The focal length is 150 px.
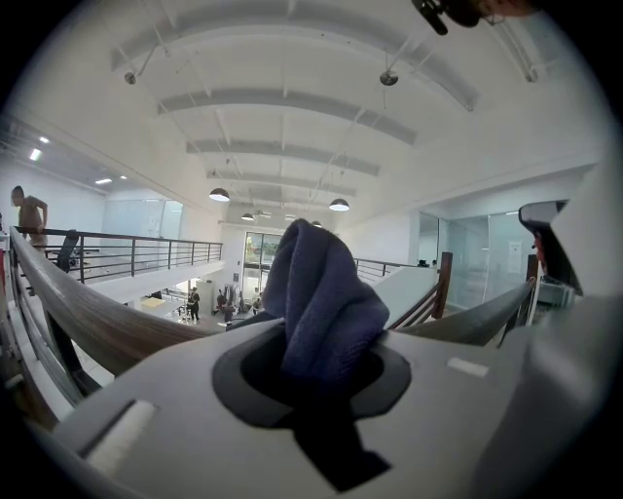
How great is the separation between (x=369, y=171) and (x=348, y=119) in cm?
159.8

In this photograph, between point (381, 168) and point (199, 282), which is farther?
point (199, 282)

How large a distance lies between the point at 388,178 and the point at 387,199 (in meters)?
0.484

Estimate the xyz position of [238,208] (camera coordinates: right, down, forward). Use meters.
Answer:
(-2.981, -1.725, 5.612)

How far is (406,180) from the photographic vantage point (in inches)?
93.82

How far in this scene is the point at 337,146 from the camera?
8.870ft

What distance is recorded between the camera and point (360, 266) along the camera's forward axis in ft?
13.654

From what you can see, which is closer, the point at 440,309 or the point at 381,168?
the point at 440,309

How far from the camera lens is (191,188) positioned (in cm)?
318.2

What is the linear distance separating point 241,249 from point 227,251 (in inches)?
25.93

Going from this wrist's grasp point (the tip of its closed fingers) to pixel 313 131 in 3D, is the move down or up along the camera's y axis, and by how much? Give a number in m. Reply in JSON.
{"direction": "up", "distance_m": 2.296}

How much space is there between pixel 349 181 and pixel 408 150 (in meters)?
1.874

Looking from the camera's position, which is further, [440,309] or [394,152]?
[394,152]

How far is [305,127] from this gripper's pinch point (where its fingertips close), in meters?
3.167

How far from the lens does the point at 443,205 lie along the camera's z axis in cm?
191.6

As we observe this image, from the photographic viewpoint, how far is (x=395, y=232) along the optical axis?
2876 mm

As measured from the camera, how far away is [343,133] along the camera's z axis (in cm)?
229.7

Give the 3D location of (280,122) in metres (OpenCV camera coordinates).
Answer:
(-0.533, -2.319, 2.158)

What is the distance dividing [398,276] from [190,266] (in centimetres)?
491.5

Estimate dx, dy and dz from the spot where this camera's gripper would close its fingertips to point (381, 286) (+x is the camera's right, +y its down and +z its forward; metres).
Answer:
(0.776, 0.349, 1.402)

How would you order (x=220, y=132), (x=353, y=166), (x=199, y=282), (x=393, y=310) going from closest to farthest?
(x=393, y=310) → (x=220, y=132) → (x=353, y=166) → (x=199, y=282)

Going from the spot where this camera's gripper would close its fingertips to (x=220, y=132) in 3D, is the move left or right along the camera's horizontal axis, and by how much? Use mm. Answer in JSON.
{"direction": "left", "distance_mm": 1842}

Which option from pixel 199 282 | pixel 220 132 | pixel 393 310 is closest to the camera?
pixel 393 310

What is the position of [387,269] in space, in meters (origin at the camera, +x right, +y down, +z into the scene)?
(1.709, 0.435, 3.004)

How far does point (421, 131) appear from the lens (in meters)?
1.759

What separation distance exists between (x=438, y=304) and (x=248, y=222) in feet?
20.730

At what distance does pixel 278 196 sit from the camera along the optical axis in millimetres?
5124
